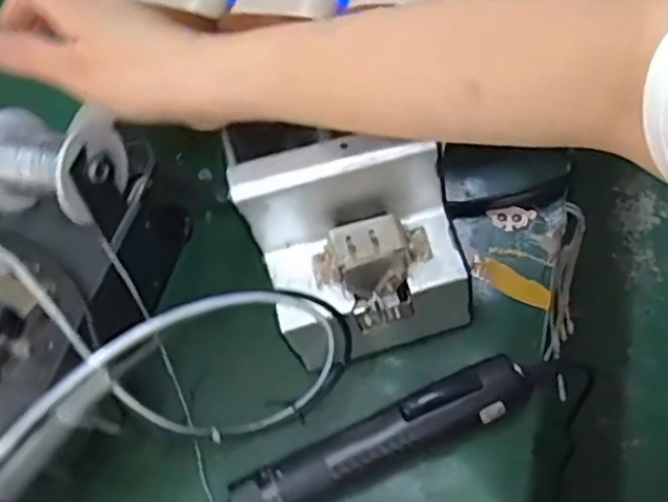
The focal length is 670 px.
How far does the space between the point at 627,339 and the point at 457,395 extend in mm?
883

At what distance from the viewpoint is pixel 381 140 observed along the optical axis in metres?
0.394

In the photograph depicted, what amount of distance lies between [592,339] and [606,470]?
0.814 feet

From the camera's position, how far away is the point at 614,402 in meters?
1.103

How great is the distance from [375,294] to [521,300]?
13.1 cm

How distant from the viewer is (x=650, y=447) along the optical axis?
104.1 cm

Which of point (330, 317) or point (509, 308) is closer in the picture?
point (330, 317)

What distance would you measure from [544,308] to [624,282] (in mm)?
844

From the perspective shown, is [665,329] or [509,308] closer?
[509,308]

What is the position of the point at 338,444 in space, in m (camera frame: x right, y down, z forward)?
(0.005, 0.122, 0.422)

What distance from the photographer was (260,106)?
0.385m

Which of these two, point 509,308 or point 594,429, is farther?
point 594,429

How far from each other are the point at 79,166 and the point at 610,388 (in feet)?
3.195

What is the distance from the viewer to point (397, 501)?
42.9cm

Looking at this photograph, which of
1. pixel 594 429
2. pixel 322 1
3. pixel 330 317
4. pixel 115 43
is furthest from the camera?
pixel 594 429

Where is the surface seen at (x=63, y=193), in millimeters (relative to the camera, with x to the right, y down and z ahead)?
(-160, -34, 451)

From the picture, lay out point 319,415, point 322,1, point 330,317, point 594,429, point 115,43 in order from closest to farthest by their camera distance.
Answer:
point 115,43
point 330,317
point 319,415
point 322,1
point 594,429

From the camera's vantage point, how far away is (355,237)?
0.416 metres

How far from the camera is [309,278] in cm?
43.3

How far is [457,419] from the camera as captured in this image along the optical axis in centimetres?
41.7

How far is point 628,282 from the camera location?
1.218 m

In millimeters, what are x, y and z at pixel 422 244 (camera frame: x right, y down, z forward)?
(60, -4, 430)

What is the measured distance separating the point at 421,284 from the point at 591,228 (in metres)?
0.943
